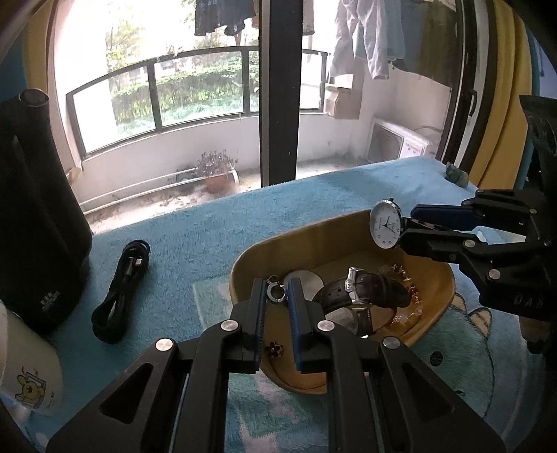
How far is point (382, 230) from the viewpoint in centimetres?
13.5

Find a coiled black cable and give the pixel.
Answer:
[122, 289]

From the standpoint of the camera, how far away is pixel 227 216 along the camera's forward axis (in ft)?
0.862

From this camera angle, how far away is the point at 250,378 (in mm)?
125

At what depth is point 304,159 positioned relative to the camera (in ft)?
6.425

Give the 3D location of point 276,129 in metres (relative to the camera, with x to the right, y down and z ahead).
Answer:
(0.001, -0.182, 0.369)

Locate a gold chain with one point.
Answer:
[419,310]

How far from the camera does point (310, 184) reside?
0.314m

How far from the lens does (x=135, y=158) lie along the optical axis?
1331 millimetres

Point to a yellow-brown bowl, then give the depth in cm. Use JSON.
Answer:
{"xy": [265, 251], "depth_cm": 15.8}

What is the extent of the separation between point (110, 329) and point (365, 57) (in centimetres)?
148.7

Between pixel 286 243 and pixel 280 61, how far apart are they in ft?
1.040

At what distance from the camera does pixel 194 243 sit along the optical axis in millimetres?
228

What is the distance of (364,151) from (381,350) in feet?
7.820

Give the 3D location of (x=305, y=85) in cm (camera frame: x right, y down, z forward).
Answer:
(26.1, -125.9, 158.5)

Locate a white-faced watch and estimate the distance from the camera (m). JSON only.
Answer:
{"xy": [385, 225], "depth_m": 0.133}

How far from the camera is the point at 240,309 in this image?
93mm

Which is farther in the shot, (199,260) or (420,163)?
(420,163)

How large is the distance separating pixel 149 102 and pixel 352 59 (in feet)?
4.758

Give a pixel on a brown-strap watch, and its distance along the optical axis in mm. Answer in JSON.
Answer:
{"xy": [366, 289], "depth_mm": 106}

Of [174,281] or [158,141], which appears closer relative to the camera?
[174,281]

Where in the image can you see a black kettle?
(31, 209)

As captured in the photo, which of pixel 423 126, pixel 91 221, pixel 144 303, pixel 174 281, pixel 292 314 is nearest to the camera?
pixel 292 314
